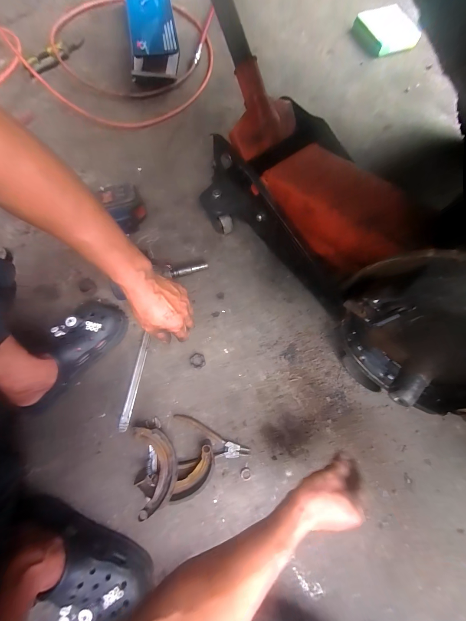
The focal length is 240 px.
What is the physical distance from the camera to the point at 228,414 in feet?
1.601

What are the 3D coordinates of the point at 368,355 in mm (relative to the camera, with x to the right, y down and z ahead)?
(156, 52, 280)

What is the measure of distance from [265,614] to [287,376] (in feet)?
1.191

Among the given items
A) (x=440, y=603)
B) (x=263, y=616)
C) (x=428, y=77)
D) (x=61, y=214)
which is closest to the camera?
(x=61, y=214)

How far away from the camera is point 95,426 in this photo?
468mm

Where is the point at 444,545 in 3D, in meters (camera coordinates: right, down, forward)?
(0.387, 0.431, 0.438)

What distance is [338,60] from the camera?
766mm

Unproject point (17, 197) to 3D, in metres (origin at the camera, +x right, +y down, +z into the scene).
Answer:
(-0.193, -0.100, 0.220)

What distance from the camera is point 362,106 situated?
722 mm

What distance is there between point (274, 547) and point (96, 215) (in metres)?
0.408

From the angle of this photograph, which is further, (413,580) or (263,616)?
(413,580)

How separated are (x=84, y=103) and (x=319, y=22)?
88.4cm

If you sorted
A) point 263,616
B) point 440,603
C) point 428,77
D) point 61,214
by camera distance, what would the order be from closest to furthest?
1. point 61,214
2. point 263,616
3. point 440,603
4. point 428,77

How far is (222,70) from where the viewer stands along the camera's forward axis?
73.2cm

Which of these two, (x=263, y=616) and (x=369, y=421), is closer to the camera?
(x=263, y=616)

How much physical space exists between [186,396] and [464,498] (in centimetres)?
56.2

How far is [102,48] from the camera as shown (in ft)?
2.449

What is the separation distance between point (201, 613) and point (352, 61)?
3.996 ft

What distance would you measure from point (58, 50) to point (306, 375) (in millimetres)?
1088

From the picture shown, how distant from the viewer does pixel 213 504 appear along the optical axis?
45.0cm

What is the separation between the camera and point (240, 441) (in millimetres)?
471

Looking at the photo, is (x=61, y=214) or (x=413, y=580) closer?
(x=61, y=214)

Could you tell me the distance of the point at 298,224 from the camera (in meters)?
0.433
